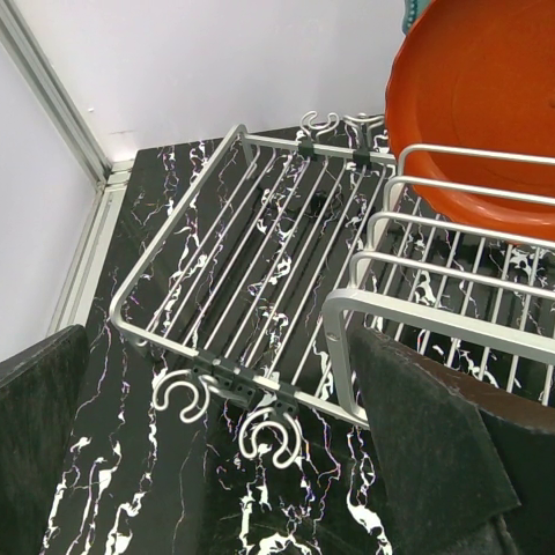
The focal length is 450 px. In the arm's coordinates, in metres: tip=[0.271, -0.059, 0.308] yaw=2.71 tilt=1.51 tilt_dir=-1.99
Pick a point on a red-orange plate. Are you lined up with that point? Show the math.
Red-orange plate: pixel (494, 74)
Going straight down, the gripper lands at: (309, 509)
Error right in the image ≈ 0.144 m
Error up in the image ≈ 0.166 m
Image right, in the arm's axes = (cos(yaw), sin(yaw)) = (cos(2.71), sin(2.71)) = (-0.908, 0.418)
Image up, in the arm's axes = (-sin(yaw), cos(yaw)) = (-0.418, -0.908)
Move = error right × image right + error up × image up = 0.144 × (-0.908, 0.418) + 0.166 × (-0.418, -0.908) = (-0.200, -0.091) m
Target = tip + move = (0.271, -0.059) + (-0.200, -0.091) = (0.071, -0.150) m
Length of the move = √((-0.200)² + (-0.091)²) = 0.220 m
Lined up (within 0.02 m)? 0.220 ≥ 0.02, so no
